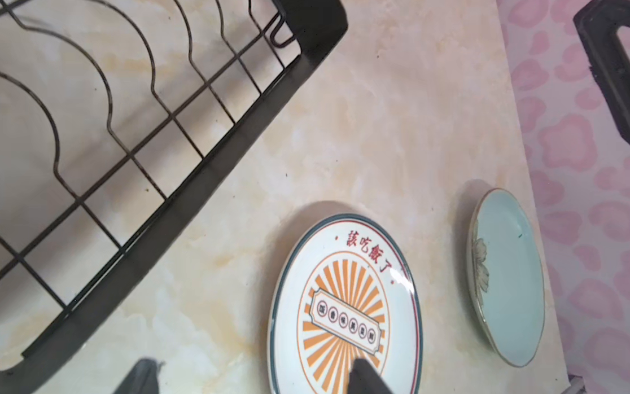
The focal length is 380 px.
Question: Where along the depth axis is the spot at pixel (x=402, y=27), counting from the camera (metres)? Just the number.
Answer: 0.476

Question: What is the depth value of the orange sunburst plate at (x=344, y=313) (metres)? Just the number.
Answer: 0.335

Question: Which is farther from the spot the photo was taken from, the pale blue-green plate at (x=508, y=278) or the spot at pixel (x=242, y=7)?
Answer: pale blue-green plate at (x=508, y=278)

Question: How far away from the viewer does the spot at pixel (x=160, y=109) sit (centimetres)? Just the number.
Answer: 22.7

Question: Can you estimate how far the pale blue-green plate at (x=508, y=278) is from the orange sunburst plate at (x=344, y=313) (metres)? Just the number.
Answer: 0.320

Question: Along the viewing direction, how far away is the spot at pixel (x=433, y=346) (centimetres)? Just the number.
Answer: 43.0

